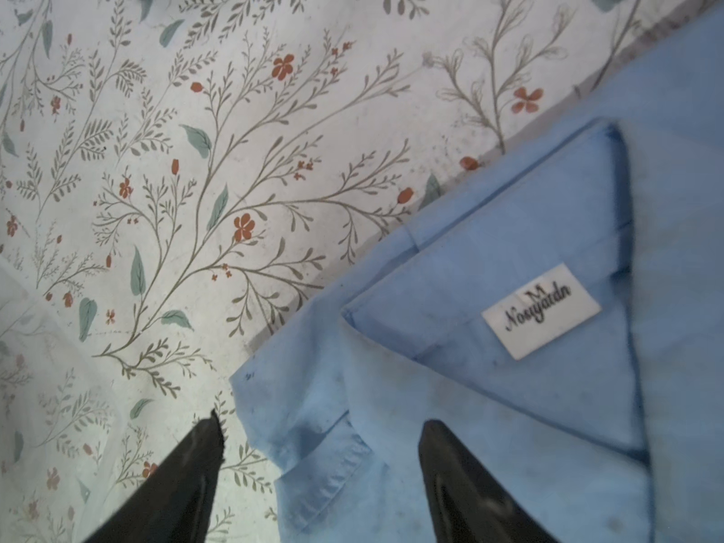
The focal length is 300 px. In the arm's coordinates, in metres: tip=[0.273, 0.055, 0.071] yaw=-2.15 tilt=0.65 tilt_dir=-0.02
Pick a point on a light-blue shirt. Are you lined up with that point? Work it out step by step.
Light-blue shirt: pixel (612, 431)
Going straight down, the gripper lands at: (358, 396)
Error right in the image ~ 0.090 m
Error up in the image ~ -0.002 m
Image right, in the arm's axes = (cos(yaw), sin(yaw)) = (cos(-2.15), sin(-2.15)) = (-0.547, -0.837)
Image up, in the arm's axes = (-sin(yaw), cos(yaw)) = (0.837, -0.547)
Move = error right * image right + error up * image up = 0.090 * (-0.547, -0.837) + (-0.002) * (0.837, -0.547) = (-0.051, -0.074) m
Target = tip + move = (0.273, 0.055) + (-0.051, -0.074) = (0.222, -0.019) m
Length of the move = sqrt((-0.051)**2 + (-0.074)**2) = 0.090 m
Lined up (within 0.02 m)? 0.090 >= 0.02, so no
